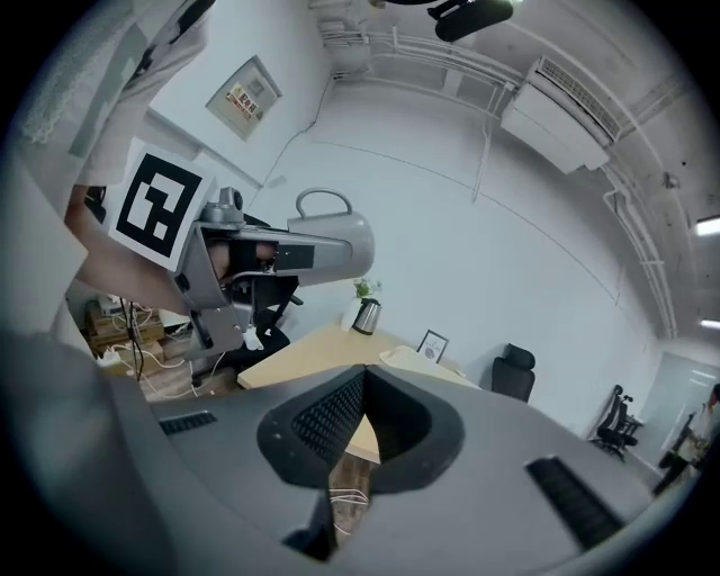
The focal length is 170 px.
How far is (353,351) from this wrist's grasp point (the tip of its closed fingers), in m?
0.717

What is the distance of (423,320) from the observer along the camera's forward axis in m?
1.266

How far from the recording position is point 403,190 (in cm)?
125.8

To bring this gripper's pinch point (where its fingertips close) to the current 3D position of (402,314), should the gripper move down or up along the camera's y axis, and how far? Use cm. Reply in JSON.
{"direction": "down", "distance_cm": 17.6}

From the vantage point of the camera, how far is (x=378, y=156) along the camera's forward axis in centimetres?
127.9

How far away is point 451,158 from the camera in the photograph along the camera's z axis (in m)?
1.176

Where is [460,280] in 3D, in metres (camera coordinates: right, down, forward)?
(0.763, -0.033, 1.209)

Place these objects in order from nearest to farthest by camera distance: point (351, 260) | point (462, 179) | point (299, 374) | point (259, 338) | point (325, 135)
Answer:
point (351, 260), point (299, 374), point (259, 338), point (462, 179), point (325, 135)

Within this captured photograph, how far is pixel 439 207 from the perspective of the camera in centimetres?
121.7

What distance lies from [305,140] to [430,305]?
1970 mm

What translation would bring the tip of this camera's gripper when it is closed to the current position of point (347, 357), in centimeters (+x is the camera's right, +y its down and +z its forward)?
(-5.7, 25.7, 58.9)

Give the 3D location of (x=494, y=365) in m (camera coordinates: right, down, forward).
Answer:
(1.024, 0.621, 1.050)

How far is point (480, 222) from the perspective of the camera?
45.82 inches

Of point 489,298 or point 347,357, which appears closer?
point 347,357

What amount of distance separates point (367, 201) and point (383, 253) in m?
0.452

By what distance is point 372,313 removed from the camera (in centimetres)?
107.1

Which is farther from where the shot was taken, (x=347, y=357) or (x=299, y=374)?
(x=347, y=357)

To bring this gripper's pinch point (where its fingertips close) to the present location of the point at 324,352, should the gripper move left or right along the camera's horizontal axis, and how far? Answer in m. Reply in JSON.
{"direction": "left", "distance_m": 0.143}

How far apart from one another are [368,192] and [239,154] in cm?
109.8

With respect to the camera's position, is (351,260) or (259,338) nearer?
(351,260)

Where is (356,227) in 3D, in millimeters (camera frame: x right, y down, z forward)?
(-6, -58, 168)

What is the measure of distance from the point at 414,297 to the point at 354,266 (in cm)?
117.7

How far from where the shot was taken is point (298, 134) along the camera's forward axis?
131.4 cm

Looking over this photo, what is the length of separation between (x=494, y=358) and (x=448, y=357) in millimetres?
433

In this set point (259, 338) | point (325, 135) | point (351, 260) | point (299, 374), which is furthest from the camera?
point (325, 135)

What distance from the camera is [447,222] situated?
1212 mm

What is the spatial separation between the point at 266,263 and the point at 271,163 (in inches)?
69.49
